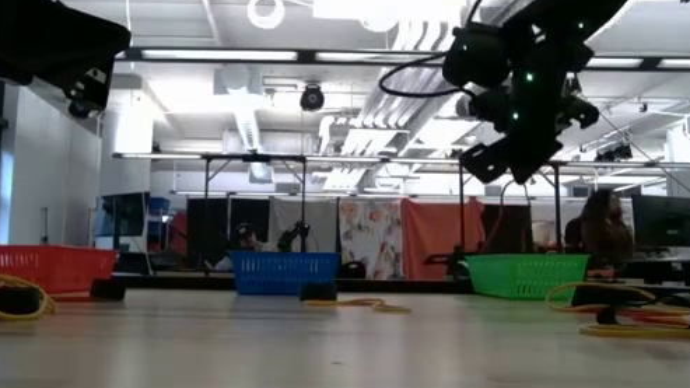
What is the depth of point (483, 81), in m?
0.550
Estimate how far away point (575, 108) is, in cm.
58.3
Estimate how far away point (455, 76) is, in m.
0.573
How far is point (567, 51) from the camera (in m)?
0.474
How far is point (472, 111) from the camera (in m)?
0.603
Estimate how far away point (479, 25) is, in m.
0.558
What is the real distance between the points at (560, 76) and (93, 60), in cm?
47.2
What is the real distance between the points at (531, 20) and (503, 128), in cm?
13.6
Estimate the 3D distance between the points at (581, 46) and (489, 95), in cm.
14.3
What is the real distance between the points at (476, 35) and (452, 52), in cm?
3.2
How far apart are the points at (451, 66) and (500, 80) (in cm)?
6.2
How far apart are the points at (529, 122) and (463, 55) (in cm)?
11.2
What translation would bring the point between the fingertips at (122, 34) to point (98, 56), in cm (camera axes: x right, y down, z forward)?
-2.0, 1.1, 1.0
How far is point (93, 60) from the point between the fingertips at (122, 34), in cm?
3.1
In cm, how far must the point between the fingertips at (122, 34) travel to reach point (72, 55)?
3.6
